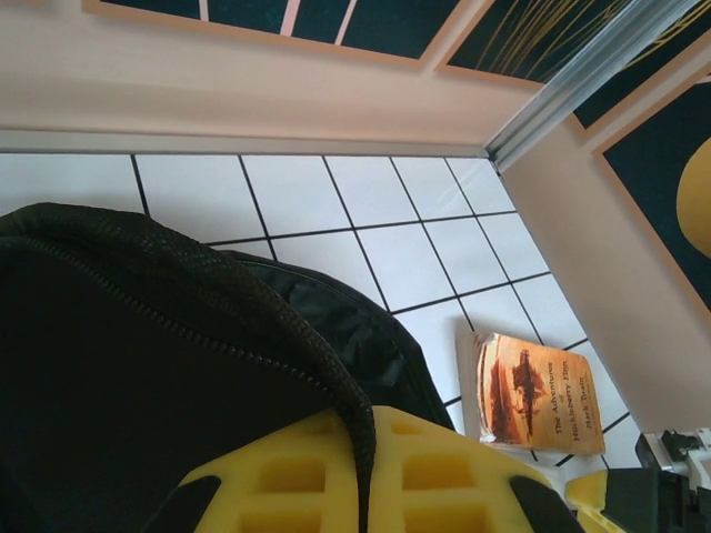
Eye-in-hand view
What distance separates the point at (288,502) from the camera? 59 mm
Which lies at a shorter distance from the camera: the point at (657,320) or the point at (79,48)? The point at (79,48)
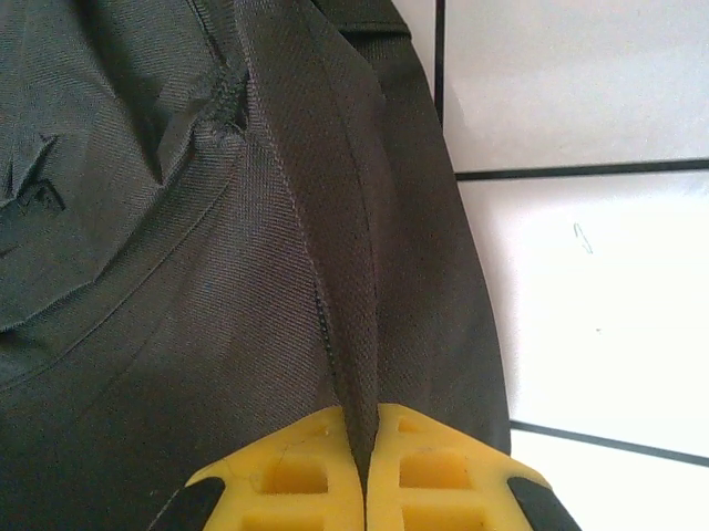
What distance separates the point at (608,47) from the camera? 152 mm
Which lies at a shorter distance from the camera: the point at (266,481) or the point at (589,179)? The point at (266,481)
